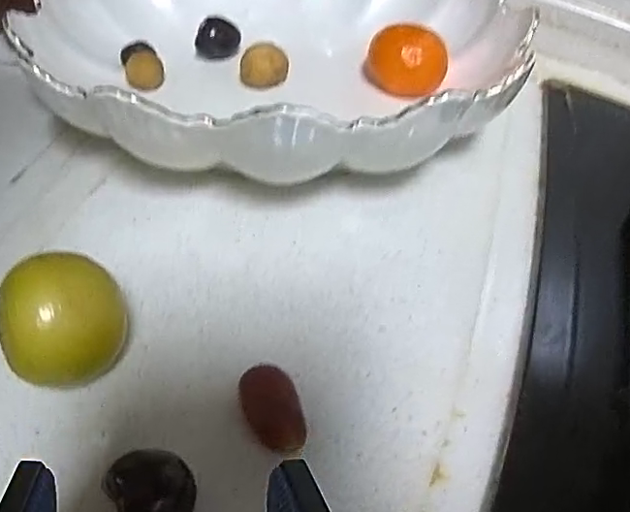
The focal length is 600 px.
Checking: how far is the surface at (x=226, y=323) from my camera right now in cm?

22.6 centimeters

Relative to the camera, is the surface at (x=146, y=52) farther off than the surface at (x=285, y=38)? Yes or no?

no

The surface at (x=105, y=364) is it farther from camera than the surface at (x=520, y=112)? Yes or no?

no

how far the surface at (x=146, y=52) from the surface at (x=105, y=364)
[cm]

20.2 centimeters

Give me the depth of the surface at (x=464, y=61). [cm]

33.2 centimeters

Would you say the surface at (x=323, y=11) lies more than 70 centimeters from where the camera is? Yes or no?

no

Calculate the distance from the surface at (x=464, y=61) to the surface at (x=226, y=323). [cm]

21.5 centimeters

